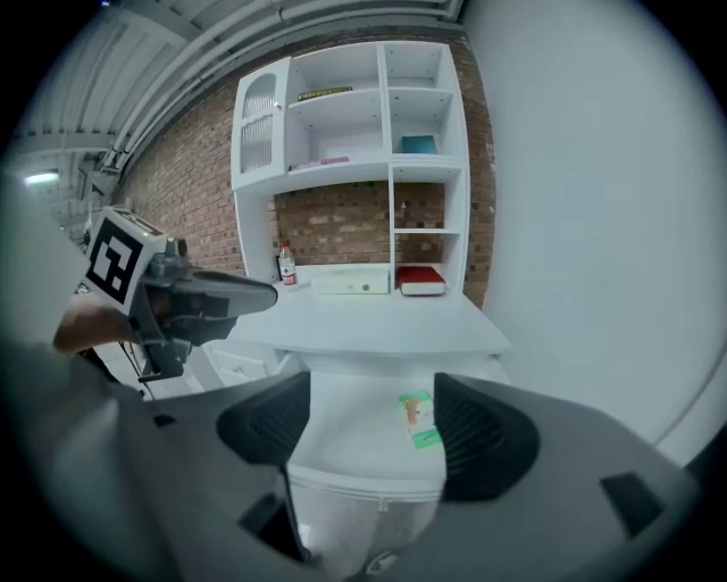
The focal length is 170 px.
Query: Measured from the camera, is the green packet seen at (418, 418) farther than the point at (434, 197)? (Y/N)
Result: N.
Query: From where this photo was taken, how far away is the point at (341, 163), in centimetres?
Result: 56 centimetres.
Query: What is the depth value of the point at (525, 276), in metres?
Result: 0.61 metres.
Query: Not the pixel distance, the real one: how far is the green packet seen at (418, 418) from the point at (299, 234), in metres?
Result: 1.05 metres.
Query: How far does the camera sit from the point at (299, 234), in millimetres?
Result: 980 millimetres.
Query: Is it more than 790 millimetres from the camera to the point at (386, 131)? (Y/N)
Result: N.
